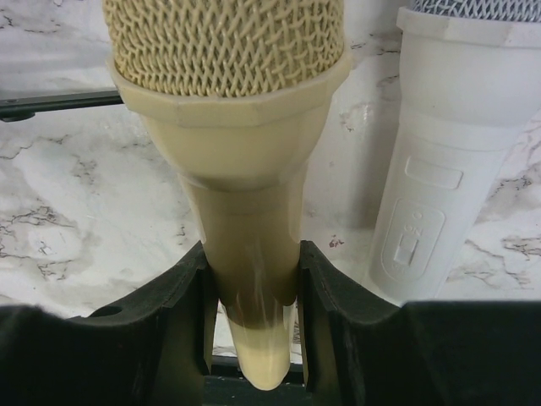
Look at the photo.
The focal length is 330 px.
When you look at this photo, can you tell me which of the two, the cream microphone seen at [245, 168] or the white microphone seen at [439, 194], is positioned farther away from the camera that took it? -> That would be the white microphone.
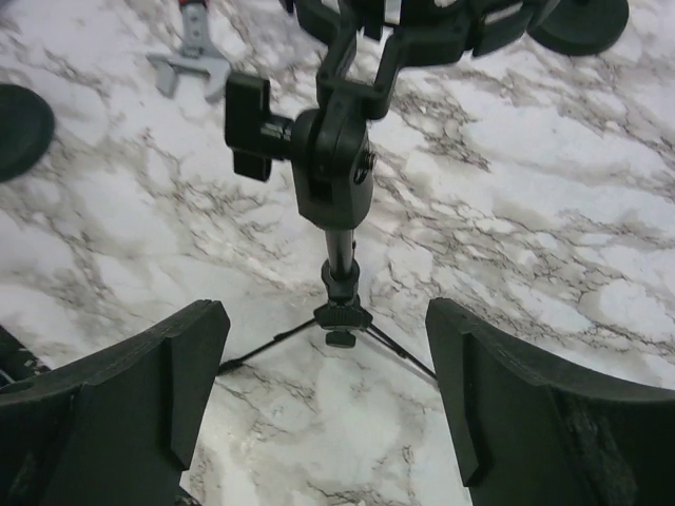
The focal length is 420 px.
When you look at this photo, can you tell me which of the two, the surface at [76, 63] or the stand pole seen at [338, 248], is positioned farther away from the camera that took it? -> That would be the surface at [76, 63].
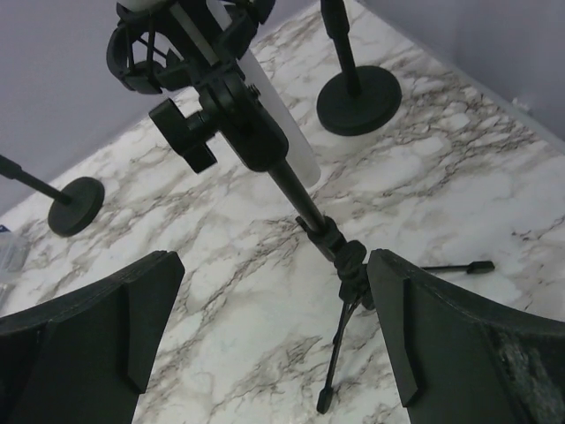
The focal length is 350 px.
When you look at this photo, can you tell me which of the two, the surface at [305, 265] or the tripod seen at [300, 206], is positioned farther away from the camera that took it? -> That would be the surface at [305, 265].
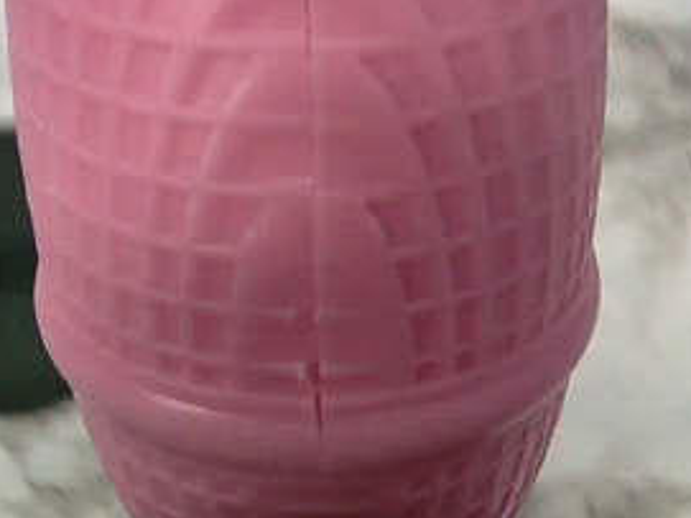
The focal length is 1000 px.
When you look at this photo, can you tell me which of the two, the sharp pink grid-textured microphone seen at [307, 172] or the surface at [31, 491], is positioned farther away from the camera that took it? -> That would be the surface at [31, 491].
